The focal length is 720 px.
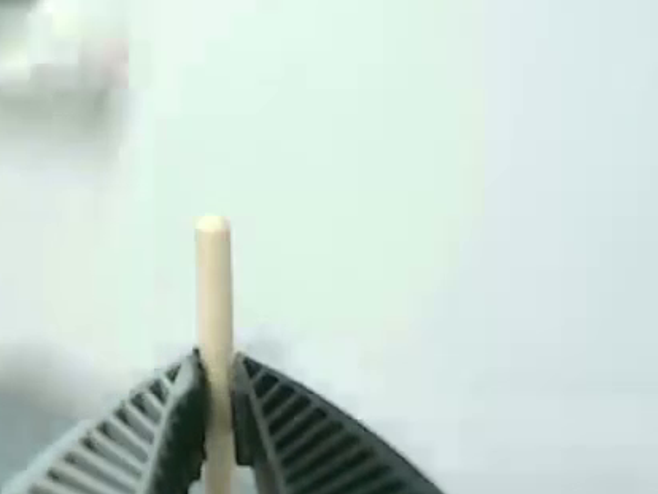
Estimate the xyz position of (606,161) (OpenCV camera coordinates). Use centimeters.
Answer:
(16.1, -5.0, 44.0)

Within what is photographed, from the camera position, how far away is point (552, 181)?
1.483 feet

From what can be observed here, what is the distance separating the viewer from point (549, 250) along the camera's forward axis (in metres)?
0.467

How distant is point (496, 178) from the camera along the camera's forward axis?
459 mm

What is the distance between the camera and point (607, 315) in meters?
0.471

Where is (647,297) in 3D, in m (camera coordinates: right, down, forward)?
(0.193, 0.031, 0.462)

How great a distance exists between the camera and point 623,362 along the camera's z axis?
479mm

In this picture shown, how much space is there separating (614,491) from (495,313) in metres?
0.146

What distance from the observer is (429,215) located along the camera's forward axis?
0.477 metres

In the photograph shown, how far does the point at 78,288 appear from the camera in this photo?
55.2 cm

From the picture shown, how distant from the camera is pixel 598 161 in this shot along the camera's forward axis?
0.441 metres

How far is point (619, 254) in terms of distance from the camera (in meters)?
0.458

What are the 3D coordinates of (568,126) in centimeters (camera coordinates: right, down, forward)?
(13.9, -7.1, 43.8)
